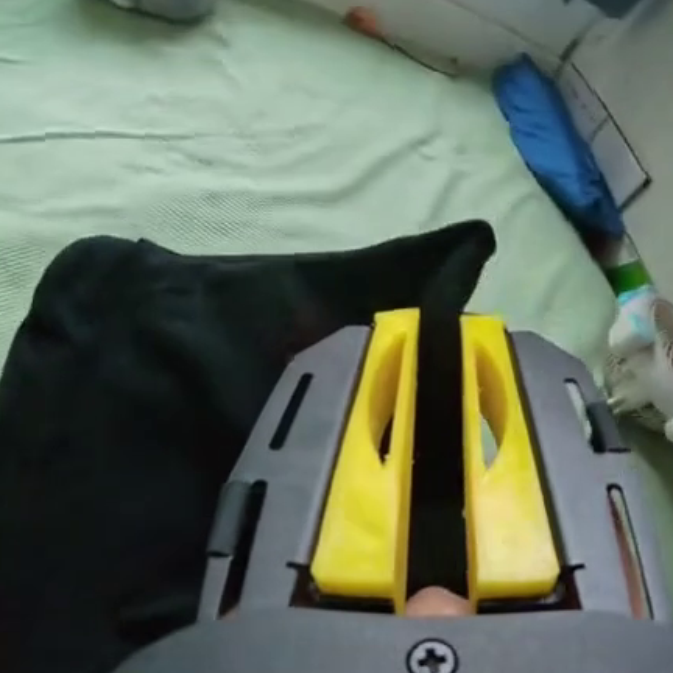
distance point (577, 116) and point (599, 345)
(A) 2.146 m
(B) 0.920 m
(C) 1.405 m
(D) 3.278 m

B

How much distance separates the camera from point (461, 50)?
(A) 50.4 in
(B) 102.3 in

A

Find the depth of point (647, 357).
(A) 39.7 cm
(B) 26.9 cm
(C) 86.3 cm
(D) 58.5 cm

D

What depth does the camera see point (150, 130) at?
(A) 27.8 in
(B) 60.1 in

A

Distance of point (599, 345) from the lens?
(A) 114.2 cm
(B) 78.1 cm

B

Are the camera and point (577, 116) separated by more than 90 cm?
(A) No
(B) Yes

B

